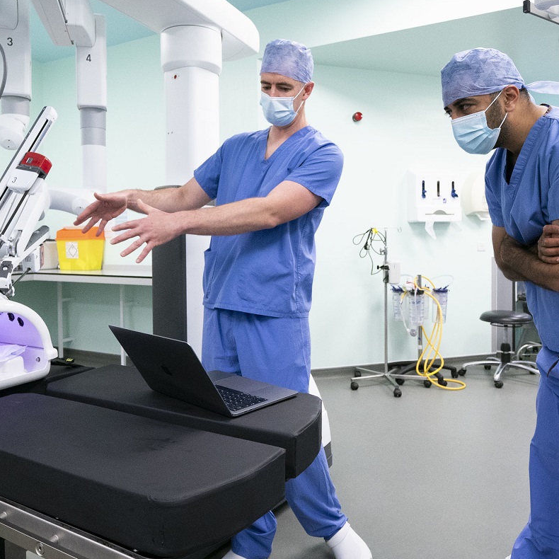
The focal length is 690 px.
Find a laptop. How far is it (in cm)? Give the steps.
Position in the image: (193, 377)
Opposite edges: (108, 326), (288, 398)
Apparent size = √((288 - 108)² + (398 - 326)²) = 194 px
Physical size ≈ 48.0 cm
Distance from the camera = focal length · physical size / apparent size = 690 · 48.0 / 194 = 170.7 cm
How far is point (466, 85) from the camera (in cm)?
218.8
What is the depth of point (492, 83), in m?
2.158
